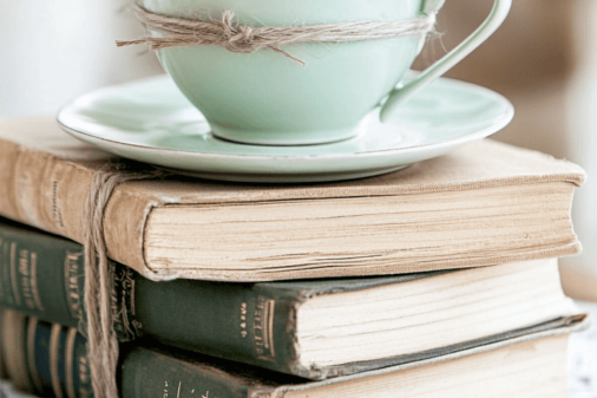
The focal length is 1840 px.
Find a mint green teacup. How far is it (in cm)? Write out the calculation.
Pixel: (295, 2)
Edges: (162, 53), (502, 20)
Size in the image = √((502 − 162)² + (53 − 20)²) = 342 px
Physical size ≈ 11.2 cm
Distance = focal length × physical size / size in the image = 1840 × 11.2 / 342 = 60.3 cm
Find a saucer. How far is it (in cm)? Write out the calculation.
Pixel: (209, 155)
Edges: (71, 132), (509, 122)
Size in the image = √((509 − 71)² + (132 − 122)²) = 438 px
Physical size ≈ 15.1 cm
Distance = focal length × physical size / size in the image = 1840 × 15.1 / 438 = 63.4 cm
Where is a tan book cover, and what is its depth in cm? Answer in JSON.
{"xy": [275, 219], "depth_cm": 57.8}
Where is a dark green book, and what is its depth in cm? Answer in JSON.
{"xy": [250, 311], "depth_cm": 57.3}
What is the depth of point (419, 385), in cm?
60.2
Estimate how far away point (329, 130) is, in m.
0.616
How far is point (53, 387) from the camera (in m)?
0.658
